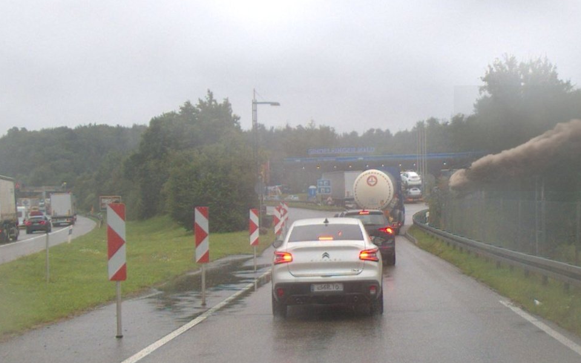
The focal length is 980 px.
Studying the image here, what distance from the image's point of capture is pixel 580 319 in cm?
1367

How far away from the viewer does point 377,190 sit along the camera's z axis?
4962 cm

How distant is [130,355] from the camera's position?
11.3 m

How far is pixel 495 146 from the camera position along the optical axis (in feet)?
110

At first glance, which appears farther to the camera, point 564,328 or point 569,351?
point 564,328

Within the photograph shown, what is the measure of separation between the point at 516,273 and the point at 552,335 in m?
9.75

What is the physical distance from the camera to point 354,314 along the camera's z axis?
1446 cm

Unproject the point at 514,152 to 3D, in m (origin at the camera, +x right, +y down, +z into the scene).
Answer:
(7.78, -0.98, 33.54)

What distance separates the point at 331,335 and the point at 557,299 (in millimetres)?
4547

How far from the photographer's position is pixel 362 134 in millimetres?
49866

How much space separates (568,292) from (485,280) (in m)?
5.59

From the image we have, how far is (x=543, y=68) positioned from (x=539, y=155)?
22.5m

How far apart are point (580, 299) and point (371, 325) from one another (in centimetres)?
375

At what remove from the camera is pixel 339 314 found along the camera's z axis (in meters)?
14.3

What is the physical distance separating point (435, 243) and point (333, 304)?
2518 centimetres

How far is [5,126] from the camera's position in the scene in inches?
346

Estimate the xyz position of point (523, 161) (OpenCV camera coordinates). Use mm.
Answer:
(8120, -676, 33553)

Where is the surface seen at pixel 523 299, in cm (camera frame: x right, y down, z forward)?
(419, 203, 1730)

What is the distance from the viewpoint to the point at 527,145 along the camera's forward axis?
33.5 meters
